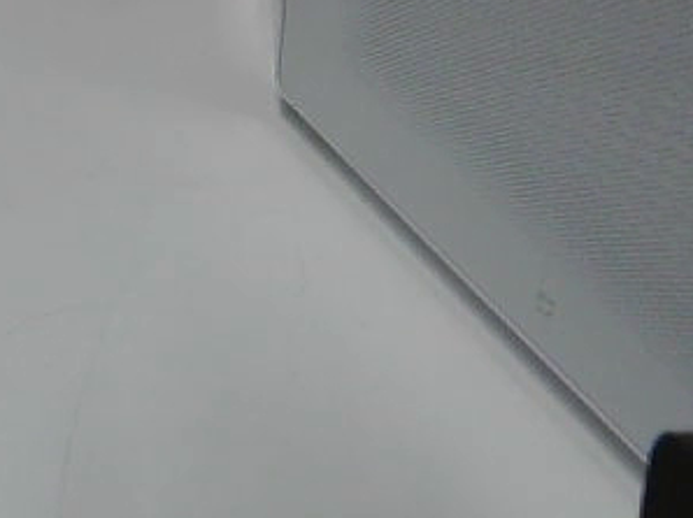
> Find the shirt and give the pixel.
Shirt not found.
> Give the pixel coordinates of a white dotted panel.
(x=612, y=101)
